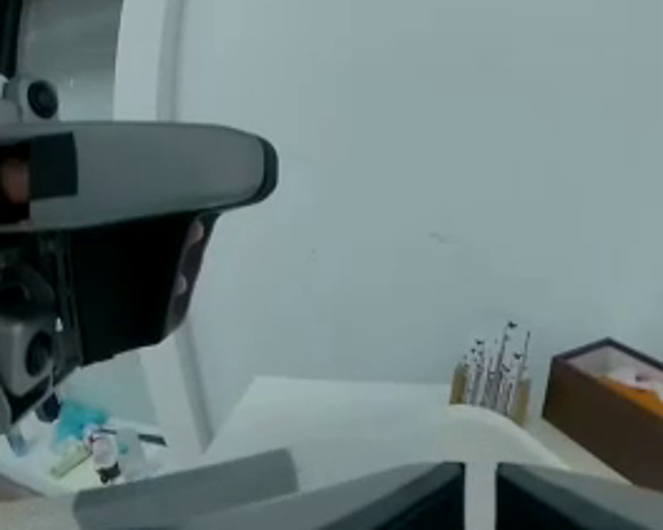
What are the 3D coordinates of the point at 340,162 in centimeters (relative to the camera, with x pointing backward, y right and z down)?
(-66.3, 1.1, -17.8)

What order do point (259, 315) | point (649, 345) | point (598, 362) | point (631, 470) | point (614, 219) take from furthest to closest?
1. point (259, 315)
2. point (614, 219)
3. point (649, 345)
4. point (598, 362)
5. point (631, 470)

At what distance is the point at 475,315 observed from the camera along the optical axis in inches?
26.23

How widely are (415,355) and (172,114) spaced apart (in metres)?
0.653

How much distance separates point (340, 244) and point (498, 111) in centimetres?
36.4

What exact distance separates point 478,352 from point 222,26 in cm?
70.4

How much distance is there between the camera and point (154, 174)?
10.7cm

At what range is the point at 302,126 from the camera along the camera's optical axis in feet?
2.182

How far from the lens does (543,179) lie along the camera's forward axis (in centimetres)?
57.3

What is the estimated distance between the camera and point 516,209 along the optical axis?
0.600 metres

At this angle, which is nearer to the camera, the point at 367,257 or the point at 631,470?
the point at 631,470

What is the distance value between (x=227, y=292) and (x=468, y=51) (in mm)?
628

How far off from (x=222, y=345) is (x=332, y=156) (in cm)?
44.8

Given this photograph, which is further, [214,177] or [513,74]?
[513,74]

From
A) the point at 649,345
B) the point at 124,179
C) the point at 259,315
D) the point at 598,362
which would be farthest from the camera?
the point at 259,315

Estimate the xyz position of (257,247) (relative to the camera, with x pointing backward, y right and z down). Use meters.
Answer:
(-0.743, -0.139, -0.033)

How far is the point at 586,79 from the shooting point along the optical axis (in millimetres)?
508

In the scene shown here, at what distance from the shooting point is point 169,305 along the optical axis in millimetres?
160

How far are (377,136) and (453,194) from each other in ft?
0.535

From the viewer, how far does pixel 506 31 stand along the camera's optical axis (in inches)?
20.89

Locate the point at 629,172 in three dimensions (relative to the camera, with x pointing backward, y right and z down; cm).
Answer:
(-52.1, 51.4, -17.7)

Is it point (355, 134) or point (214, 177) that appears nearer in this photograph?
point (214, 177)

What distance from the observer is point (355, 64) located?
614 mm
